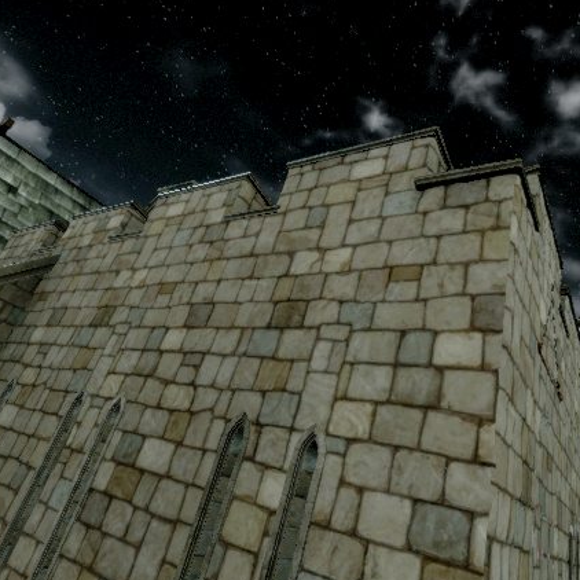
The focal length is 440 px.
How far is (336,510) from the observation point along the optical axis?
3697mm

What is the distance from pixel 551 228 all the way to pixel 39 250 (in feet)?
35.2

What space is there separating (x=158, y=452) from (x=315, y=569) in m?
2.43

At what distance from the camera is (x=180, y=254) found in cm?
723

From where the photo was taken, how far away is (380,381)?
159 inches

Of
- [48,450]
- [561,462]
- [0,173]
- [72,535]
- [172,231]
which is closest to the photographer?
[72,535]

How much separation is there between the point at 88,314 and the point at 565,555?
27.0 ft

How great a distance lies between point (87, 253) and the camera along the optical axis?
30.6ft

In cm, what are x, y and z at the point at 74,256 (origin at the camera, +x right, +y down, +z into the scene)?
(-436, -71, 962)

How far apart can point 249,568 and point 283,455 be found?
3.09 feet

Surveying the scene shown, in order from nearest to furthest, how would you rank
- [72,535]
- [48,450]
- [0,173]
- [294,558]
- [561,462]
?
[294,558]
[72,535]
[561,462]
[48,450]
[0,173]

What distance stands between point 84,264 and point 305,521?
23.5ft

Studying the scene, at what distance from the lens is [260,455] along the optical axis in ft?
14.5

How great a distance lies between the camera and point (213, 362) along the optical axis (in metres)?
5.51

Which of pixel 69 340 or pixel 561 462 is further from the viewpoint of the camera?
pixel 69 340

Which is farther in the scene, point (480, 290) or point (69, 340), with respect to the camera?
point (69, 340)

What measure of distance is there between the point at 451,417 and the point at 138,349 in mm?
4633

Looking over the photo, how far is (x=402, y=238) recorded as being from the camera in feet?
15.5

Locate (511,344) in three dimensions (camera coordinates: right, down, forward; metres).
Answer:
(1.99, 0.48, 3.73)

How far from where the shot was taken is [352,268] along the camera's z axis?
4921 mm

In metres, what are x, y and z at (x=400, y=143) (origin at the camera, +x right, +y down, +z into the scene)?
(1.44, -1.89, 5.49)

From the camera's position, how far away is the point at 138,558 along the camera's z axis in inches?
185

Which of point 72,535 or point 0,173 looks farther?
point 0,173
